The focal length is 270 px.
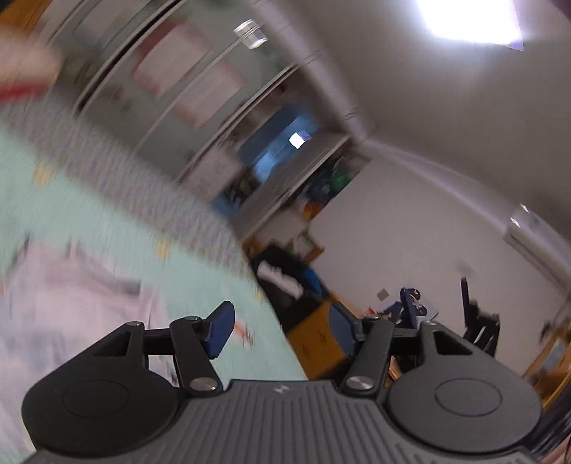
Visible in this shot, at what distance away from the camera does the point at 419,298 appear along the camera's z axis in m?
1.940

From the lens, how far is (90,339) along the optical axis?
0.444 meters

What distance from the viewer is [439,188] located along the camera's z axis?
7.425 feet

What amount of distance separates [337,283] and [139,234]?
6.428ft

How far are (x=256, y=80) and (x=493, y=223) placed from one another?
2595 mm

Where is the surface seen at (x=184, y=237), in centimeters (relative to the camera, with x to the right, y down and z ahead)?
(-47.9, -3.1, 126.8)

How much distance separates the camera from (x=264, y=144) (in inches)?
128.18

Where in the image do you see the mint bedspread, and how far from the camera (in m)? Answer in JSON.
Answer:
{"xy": [107, 214], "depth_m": 0.850}

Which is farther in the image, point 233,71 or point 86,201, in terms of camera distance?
point 233,71

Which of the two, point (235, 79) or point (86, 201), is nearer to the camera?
point (86, 201)

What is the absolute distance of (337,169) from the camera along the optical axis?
10.468 feet

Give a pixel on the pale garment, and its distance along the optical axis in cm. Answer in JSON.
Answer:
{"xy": [71, 303], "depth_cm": 46.5}

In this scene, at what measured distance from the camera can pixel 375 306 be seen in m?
2.164

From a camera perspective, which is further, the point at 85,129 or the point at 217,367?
the point at 85,129

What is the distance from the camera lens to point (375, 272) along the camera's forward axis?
2316 millimetres

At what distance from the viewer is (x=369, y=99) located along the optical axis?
2.623 m

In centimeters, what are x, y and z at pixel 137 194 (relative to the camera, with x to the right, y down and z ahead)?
(-71.1, -24.3, 116.9)

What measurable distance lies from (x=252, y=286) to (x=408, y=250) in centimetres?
151.4

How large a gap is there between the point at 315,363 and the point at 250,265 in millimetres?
982
